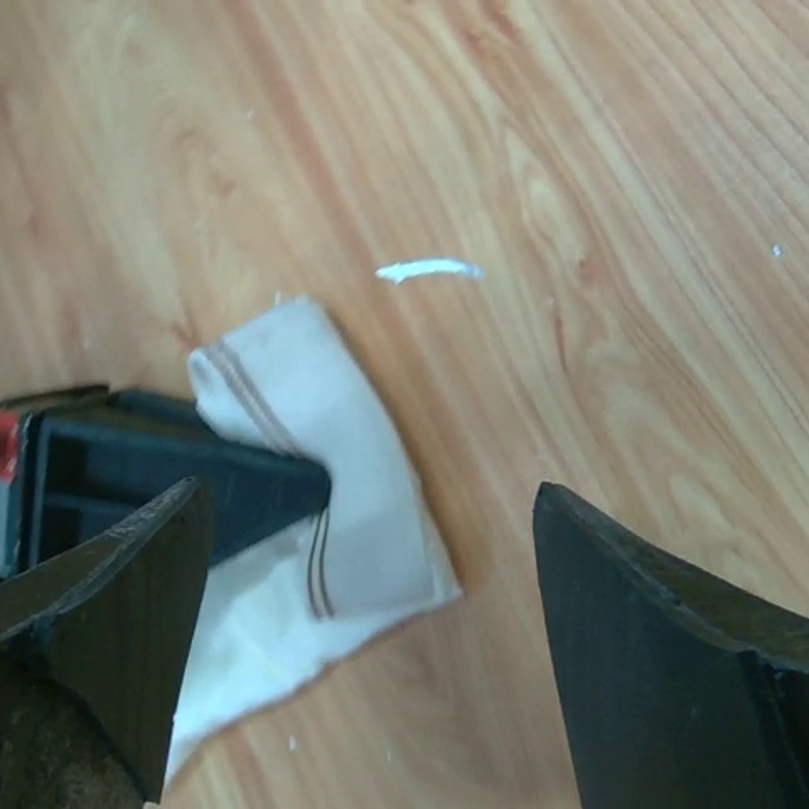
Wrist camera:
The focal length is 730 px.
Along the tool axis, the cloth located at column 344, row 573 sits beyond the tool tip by 0.6 inches.
